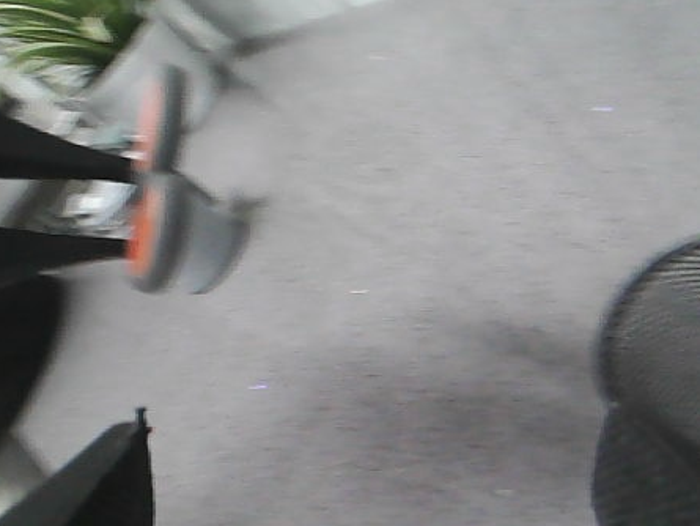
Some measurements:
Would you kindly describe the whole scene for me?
The photo looks across a mostly bare grey floor scattered with a few tiny specks, and it is blurred, as if the camera was moving. On the left, dark-clad legs end in orange and grey footwear, with a leafy green plant in a pale container above them. Dark objects intrude at the lower left and the right edge, the one on the right having a mesh surface.

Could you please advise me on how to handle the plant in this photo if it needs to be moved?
Hold its container, not the leaves.

Depth ordering question: the spot at [95, 296] in front of the point seen at [172, 207] relative to the camera?
Nope

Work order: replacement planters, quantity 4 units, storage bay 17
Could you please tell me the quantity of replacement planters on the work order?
4 units

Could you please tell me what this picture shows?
It is a blurry view of a grey floor with someone's orange and grey shoes at the left, a green plant at the upper left and a dark mesh object at the right edge.

Taking the spot at [162, 156] as the closer one, how much farther is the spot at [626, 101] (cm)? No need to be exact. Number only.
21

Is the separation between the spot at [7, 175] and the camera under 40 centimetres?
Yep

Which object has the greater depth, the spot at [263, 325] or the spot at [383, 290]?
spot at [263, 325]

